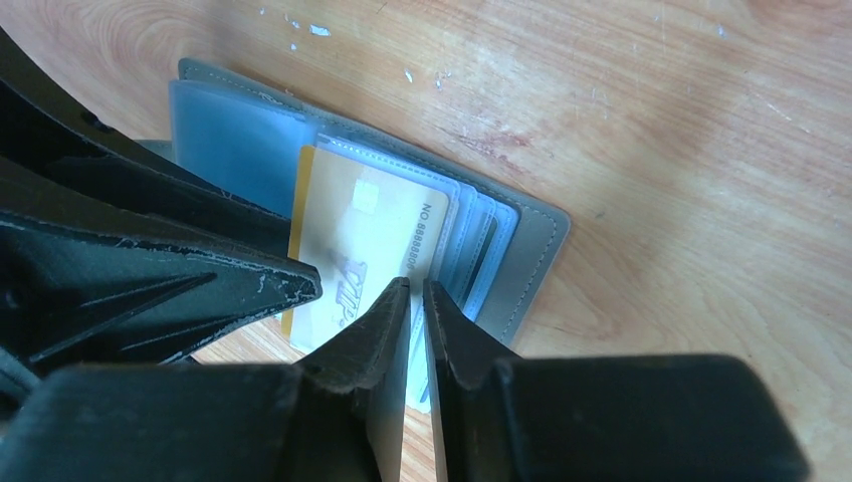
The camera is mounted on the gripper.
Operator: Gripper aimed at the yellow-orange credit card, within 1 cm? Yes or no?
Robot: No
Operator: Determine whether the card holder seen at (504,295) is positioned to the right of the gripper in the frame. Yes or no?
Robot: Yes
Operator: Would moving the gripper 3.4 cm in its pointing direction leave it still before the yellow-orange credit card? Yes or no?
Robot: No
